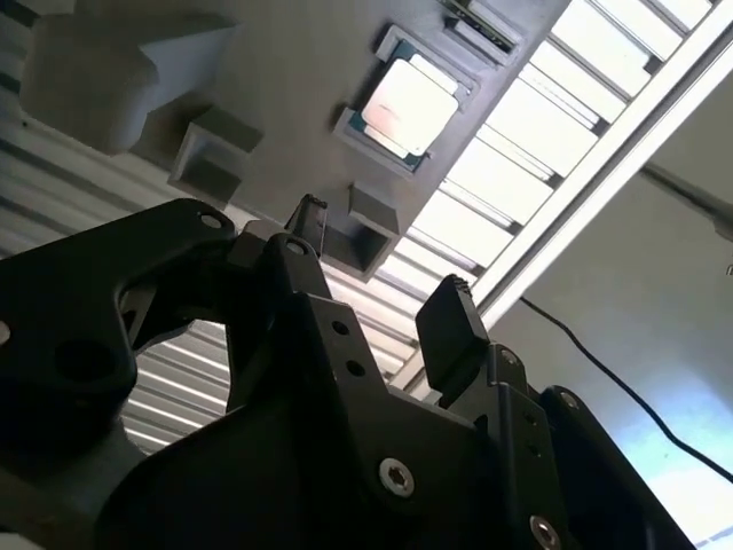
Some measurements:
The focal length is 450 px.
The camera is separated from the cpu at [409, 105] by 24.4 centimetres.
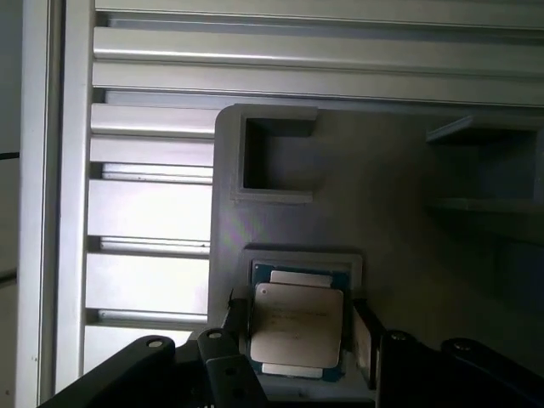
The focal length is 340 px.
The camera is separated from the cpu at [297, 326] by 15.7 centimetres.
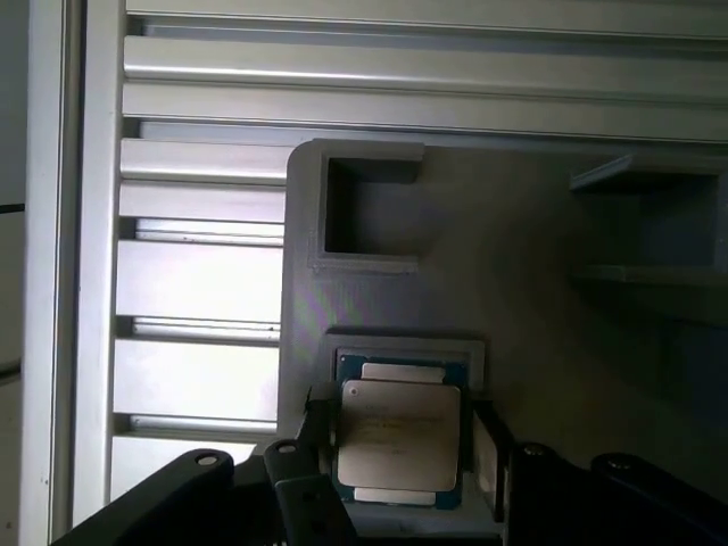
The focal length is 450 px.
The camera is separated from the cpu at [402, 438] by 15.7 centimetres.
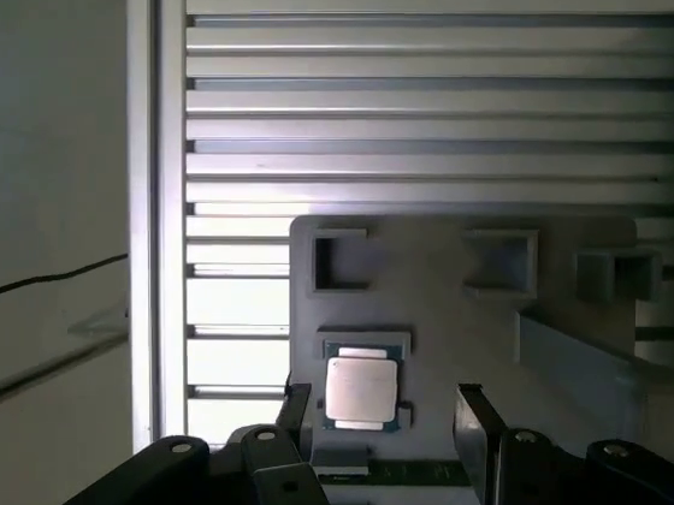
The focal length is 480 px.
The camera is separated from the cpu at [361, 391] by 28.4 centimetres.
